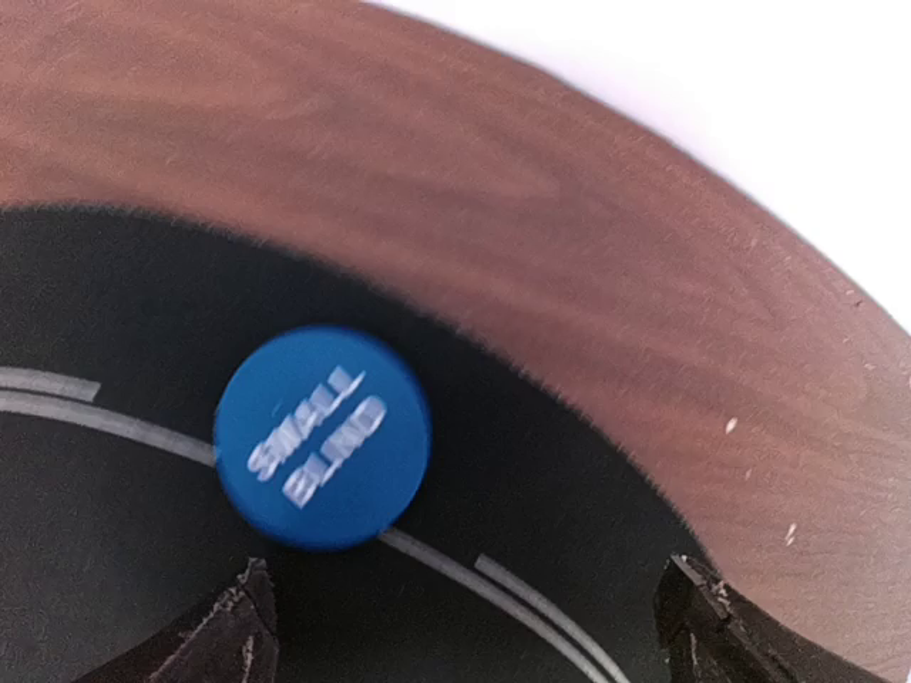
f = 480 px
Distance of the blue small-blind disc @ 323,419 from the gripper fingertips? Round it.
2 inches

